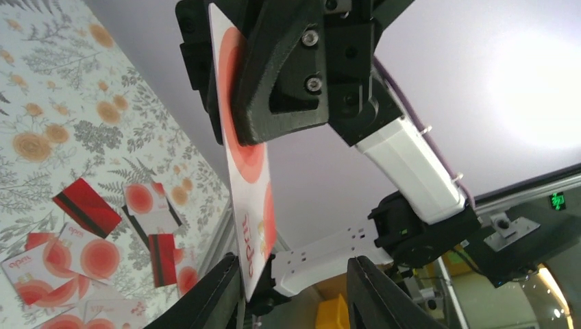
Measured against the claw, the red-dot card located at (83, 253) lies left.
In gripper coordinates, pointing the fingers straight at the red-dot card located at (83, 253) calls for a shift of 277 millimetres left and 198 millimetres down.
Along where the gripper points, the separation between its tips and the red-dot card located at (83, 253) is 223 millimetres.
